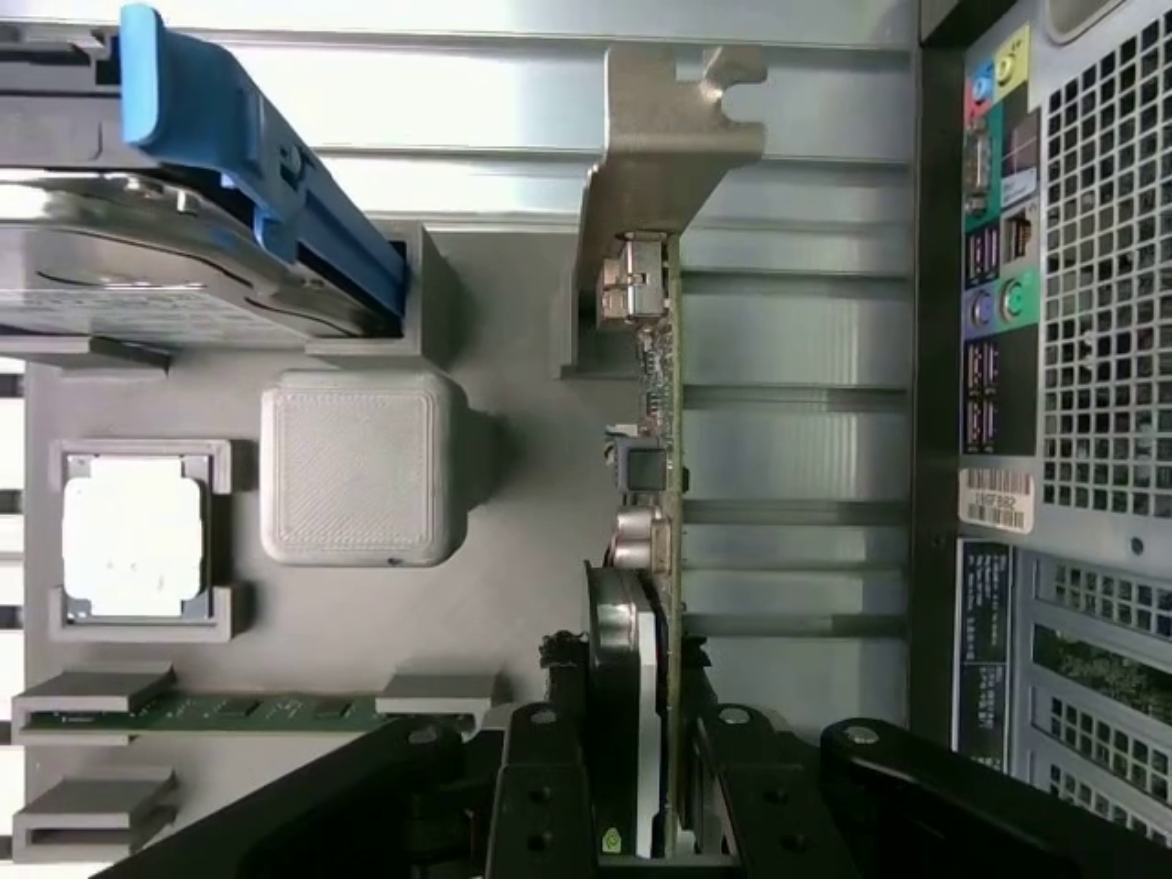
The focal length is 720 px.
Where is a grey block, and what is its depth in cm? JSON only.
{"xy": [358, 467], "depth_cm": 10.3}
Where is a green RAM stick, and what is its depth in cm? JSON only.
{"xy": [238, 713], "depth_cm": 22.3}
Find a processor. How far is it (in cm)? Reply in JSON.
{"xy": [130, 533], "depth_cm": 22.4}
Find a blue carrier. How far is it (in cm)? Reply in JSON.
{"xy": [259, 173], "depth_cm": 10.3}
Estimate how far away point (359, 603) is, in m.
0.243
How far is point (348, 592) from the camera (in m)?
0.243
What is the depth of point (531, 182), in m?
0.249
